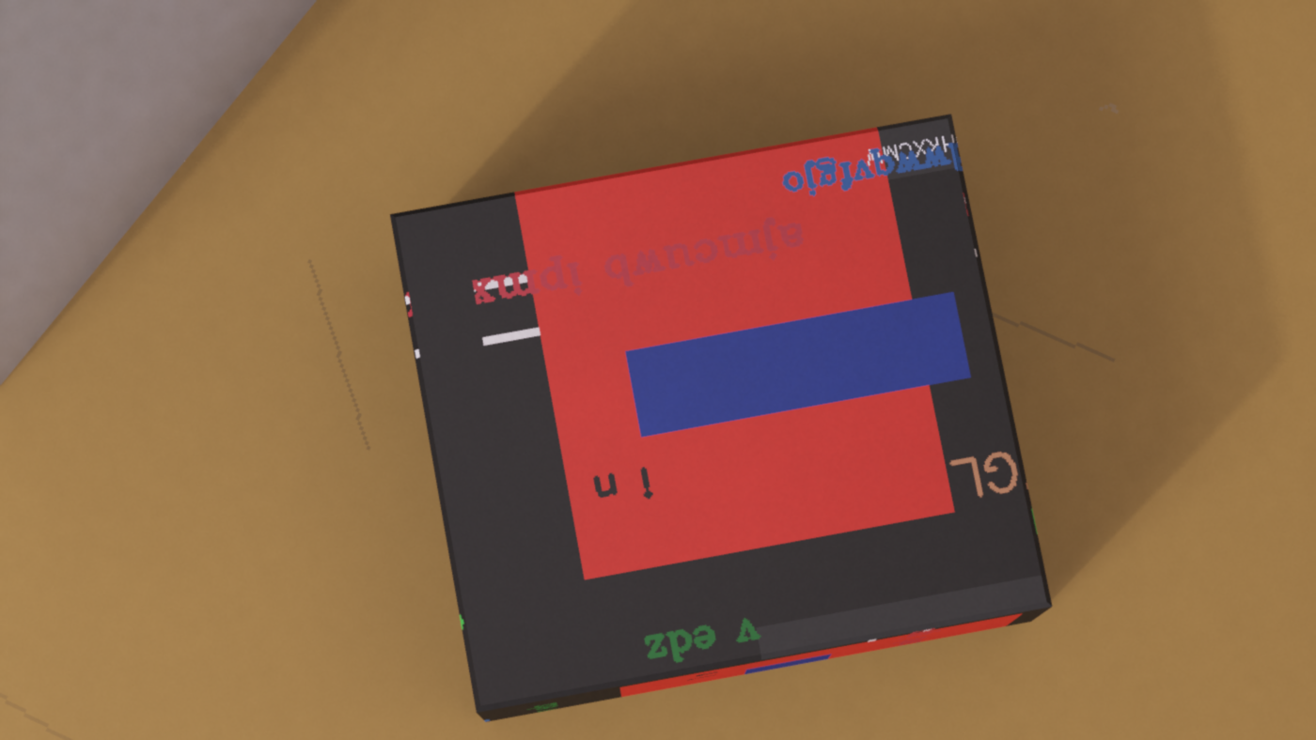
What is the Euclidean distance between the surface at (1153, 251) and the box at (718, 418)?
A) 2.0 inches
B) 1.3 inches
C) 3.2 inches
-> C) 3.2 inches
What is the Euclidean distance between the surface at (821, 578) and the surface at (584, 8)?
A) 1.6 inches
B) 2.5 inches
C) 6.5 inches
D) 4.1 inches
-> D) 4.1 inches
What is the Euclidean distance between the surface at (566, 605) and the surface at (9, 539)?
A) 5.7 inches
B) 3.6 inches
-> B) 3.6 inches
What is the Euclidean distance between the surface at (1061, 117) and the surface at (1001, 583)?
A) 5.2 inches
B) 13.3 inches
C) 3.2 inches
D) 8.3 inches
-> C) 3.2 inches
Quick one: depth of the box at (718, 418)?
A) 17.9 inches
B) 30.3 inches
-> A) 17.9 inches
